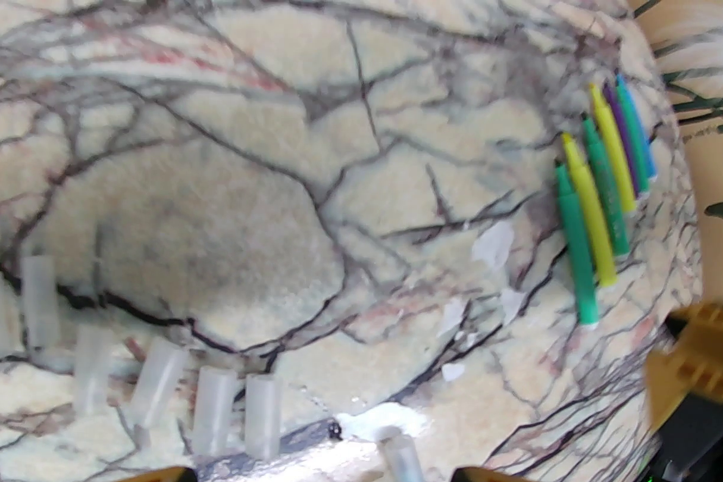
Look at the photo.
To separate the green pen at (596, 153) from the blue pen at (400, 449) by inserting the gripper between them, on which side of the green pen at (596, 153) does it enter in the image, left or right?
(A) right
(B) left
(B)
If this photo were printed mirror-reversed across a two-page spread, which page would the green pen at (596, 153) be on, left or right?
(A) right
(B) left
(B)
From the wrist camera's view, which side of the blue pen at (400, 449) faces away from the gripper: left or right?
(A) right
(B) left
(A)
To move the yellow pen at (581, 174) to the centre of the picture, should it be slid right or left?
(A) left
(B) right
(A)
